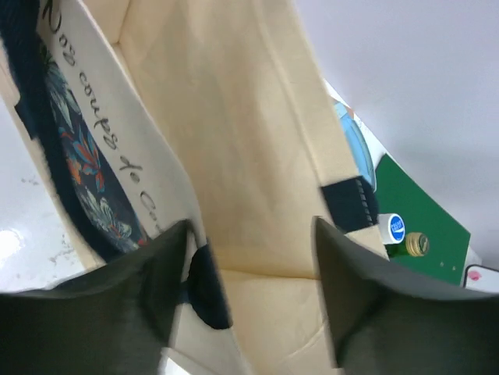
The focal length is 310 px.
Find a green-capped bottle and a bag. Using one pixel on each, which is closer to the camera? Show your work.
Green-capped bottle: pixel (415, 245), depth ≈ 36.3 cm
Bag: pixel (224, 76), depth ≈ 25.3 cm
Comparison: 25.3 < 36.3
Answer: bag
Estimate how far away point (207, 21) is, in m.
0.243
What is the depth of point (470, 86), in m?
0.501
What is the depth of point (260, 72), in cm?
22.7
